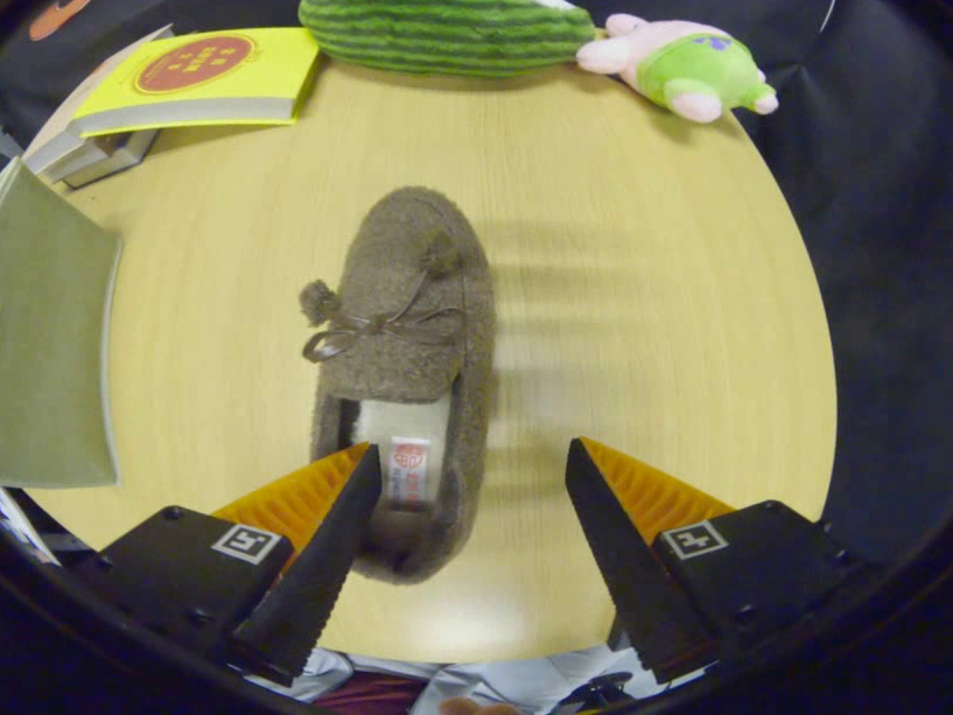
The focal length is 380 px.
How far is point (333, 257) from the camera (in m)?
0.26
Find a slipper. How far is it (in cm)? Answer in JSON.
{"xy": [404, 345], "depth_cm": 16.0}
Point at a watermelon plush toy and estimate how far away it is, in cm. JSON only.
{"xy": [486, 40], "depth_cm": 24.5}
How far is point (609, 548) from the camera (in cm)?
8.8
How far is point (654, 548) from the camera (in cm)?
7.0
